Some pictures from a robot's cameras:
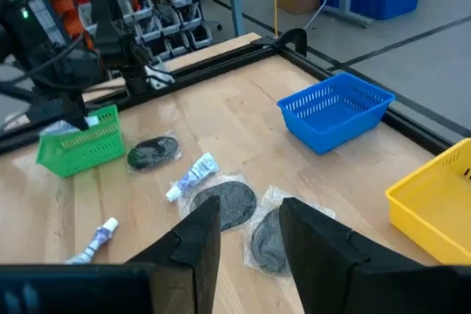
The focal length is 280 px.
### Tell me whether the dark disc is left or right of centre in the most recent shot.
Left.

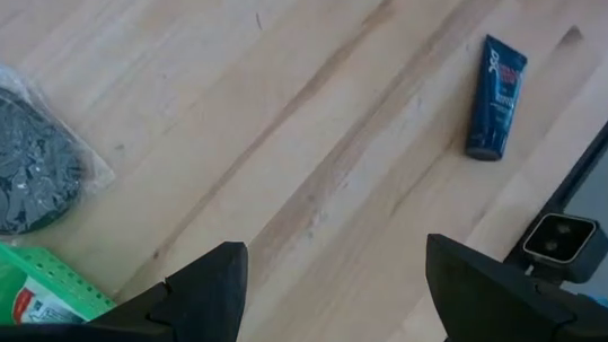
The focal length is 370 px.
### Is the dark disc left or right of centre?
Left.

